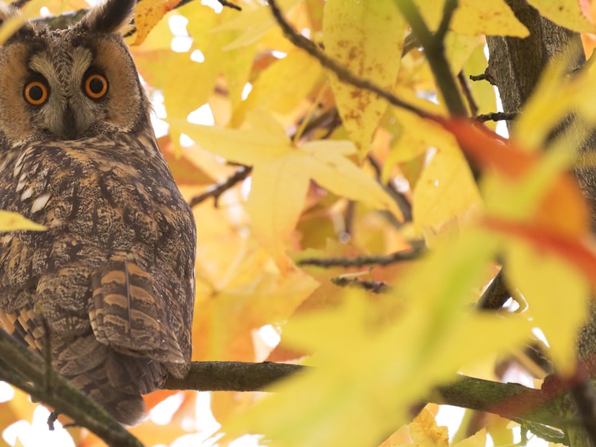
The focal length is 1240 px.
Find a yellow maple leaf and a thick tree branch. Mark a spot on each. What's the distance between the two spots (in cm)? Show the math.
Yellow maple leaf: pixel (286, 175), depth: about 96.2 cm
Thick tree branch: pixel (266, 374), depth: about 115.5 cm
Offset in the image plane: about 18.2 cm
Depth offset = 115.5 - 96.2 = 19.3 cm
Straight-line distance = sqrt(offset in the image plane^2 + depth offset^2) = sqrt(18.2^2 + 19.3^2) = 26.5 cm
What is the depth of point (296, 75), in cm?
136.5
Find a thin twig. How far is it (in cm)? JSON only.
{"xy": [334, 65], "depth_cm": 81.9}
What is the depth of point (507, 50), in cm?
117.9
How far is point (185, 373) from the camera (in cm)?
120.9
